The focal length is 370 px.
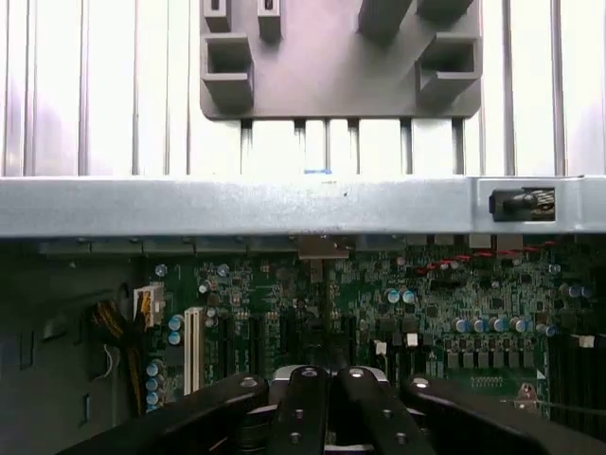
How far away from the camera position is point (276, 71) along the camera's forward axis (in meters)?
0.28

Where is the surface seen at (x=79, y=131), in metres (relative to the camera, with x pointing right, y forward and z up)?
(-0.167, 0.277, 0.076)

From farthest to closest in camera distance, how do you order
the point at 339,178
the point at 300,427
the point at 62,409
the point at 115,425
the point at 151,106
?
the point at 151,106 → the point at 115,425 → the point at 62,409 → the point at 339,178 → the point at 300,427

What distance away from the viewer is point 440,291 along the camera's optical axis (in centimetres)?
25.6

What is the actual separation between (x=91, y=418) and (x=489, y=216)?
0.707 ft

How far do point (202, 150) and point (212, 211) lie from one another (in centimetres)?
18.9

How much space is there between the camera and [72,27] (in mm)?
281

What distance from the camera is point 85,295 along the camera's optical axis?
0.19m

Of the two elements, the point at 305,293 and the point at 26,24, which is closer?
the point at 305,293

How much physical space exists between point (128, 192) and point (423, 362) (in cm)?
21.9

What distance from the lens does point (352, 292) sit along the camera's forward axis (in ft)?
0.84

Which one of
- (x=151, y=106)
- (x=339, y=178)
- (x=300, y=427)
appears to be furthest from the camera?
(x=151, y=106)

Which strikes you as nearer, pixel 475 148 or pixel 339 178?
pixel 339 178

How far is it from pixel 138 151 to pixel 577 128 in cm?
33.6

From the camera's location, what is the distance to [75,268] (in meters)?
0.18

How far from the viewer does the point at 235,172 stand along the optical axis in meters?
0.28

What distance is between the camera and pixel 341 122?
0.28 meters

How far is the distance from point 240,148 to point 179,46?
0.302ft

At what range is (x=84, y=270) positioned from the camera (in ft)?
0.62

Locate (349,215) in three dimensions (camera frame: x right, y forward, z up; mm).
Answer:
(13, 105, 5)

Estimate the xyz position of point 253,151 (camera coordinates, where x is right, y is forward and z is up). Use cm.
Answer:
(-3.6, 27.9, 6.1)

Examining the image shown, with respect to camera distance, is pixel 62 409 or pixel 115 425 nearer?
pixel 62 409

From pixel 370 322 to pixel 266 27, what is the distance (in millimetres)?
224
